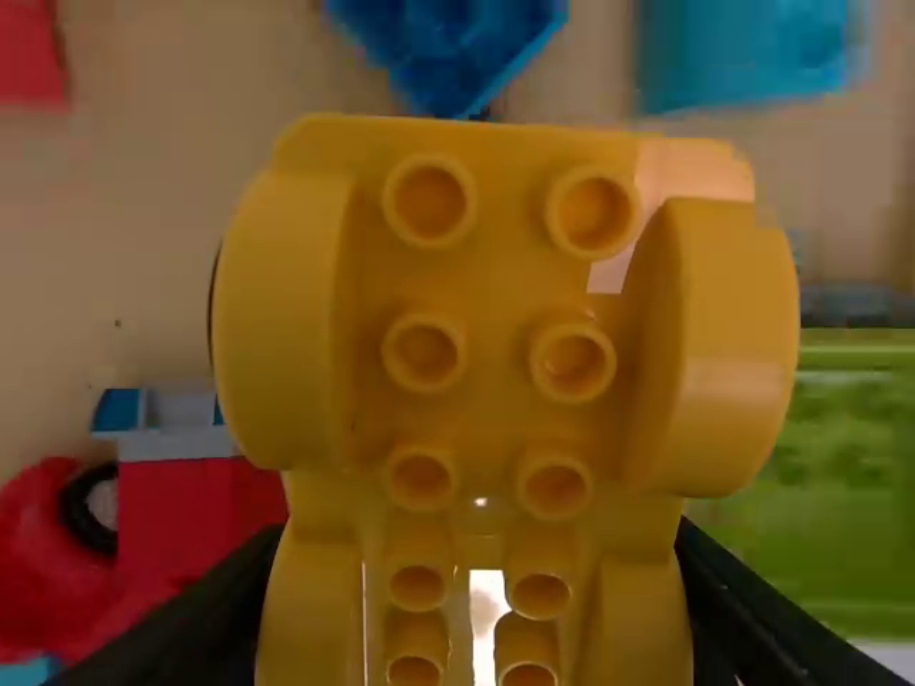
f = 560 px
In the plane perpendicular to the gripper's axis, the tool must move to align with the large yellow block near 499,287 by 3 mm right and 51 mm up.
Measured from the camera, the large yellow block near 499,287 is 63 mm away.
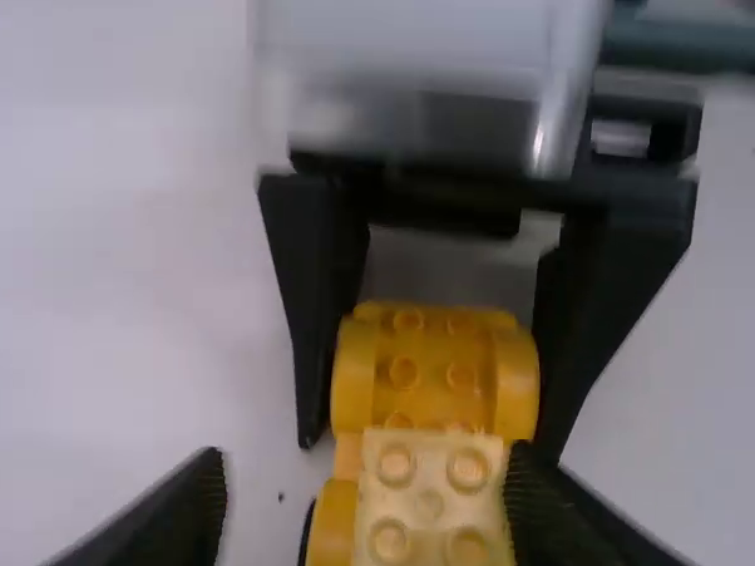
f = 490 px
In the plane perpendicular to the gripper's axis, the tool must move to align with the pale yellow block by 13 mm right and 14 mm down.
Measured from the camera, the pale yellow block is 105 mm away.
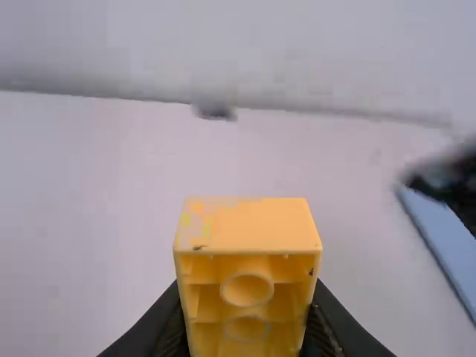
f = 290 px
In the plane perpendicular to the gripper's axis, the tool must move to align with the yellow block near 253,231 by 2 mm right and 31 mm up.
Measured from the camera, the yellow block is 70 mm away.
